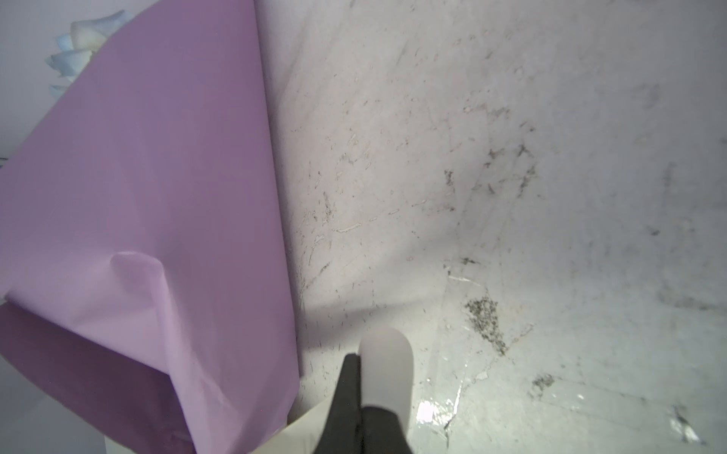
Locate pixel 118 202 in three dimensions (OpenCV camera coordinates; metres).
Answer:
(-0.107, -0.007, 0.114)

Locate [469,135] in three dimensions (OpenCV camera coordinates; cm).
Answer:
(5.7, -4.1, 13.2)

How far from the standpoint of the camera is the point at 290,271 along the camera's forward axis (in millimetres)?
204

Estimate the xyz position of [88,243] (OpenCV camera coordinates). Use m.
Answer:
(-0.116, 0.010, 0.110)

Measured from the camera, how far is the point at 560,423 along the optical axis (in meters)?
0.116

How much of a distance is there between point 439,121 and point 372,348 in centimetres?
11.2

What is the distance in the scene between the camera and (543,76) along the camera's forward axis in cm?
11.5

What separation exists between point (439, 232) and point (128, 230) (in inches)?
5.94

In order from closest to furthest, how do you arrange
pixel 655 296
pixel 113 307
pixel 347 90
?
pixel 655 296 < pixel 113 307 < pixel 347 90

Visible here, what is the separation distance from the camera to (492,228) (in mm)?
128

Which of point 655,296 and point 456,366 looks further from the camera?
point 456,366

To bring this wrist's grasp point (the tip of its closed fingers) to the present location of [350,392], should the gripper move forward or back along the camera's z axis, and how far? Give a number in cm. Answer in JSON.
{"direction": "back", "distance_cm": 2.2}

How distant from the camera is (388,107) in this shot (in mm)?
155

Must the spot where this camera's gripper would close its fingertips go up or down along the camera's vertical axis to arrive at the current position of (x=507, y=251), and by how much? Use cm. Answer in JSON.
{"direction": "up", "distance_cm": 3.6}

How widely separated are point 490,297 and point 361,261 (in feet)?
0.252

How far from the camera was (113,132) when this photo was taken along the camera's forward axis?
116mm

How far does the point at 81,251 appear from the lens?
0.109m

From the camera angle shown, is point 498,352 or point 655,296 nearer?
point 655,296

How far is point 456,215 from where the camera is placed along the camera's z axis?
0.448 ft

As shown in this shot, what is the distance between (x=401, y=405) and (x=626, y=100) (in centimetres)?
13.6

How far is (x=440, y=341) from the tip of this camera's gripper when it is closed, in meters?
0.069

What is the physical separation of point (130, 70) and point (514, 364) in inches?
9.01

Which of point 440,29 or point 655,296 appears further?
point 440,29

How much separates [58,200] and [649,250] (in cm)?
23.9

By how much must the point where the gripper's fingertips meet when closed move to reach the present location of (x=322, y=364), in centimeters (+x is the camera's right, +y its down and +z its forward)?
(-2.6, 5.1, 9.5)

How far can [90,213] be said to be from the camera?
0.109 m

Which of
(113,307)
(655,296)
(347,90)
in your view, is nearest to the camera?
(655,296)
